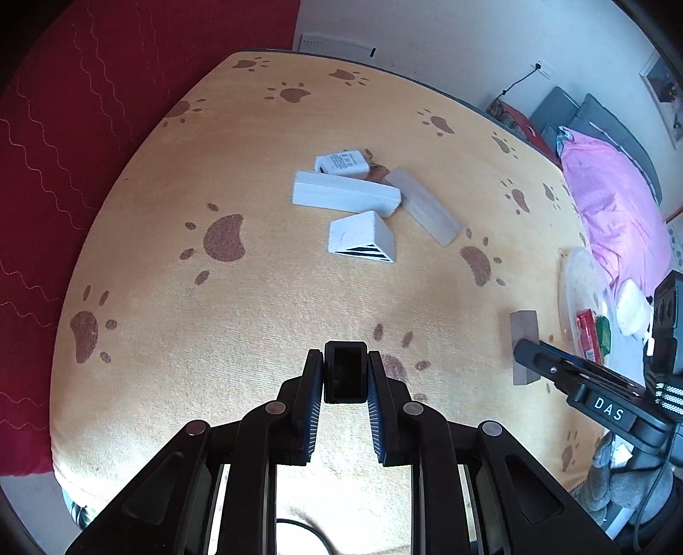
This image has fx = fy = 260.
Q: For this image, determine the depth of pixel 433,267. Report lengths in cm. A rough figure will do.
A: Approximately 23 cm.
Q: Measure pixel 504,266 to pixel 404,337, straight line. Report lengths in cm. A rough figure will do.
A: Estimated: 16 cm.
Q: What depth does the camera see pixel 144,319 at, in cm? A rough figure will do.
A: About 16 cm.
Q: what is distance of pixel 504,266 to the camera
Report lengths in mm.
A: I'd say 260 mm.
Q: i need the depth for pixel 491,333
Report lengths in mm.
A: Roughly 228 mm from the viewpoint.
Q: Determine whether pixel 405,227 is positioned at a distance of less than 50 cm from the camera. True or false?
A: true
